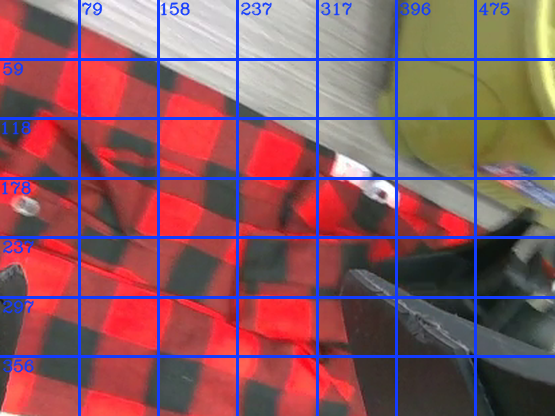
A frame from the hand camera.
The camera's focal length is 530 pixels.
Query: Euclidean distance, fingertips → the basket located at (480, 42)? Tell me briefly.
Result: Approximately 361 mm.
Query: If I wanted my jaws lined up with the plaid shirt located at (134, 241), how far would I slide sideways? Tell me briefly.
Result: Roughly 42 mm left.
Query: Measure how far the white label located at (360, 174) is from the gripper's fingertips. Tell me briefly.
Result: 355 mm away.
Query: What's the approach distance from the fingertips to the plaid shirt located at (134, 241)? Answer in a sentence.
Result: It's 141 mm.
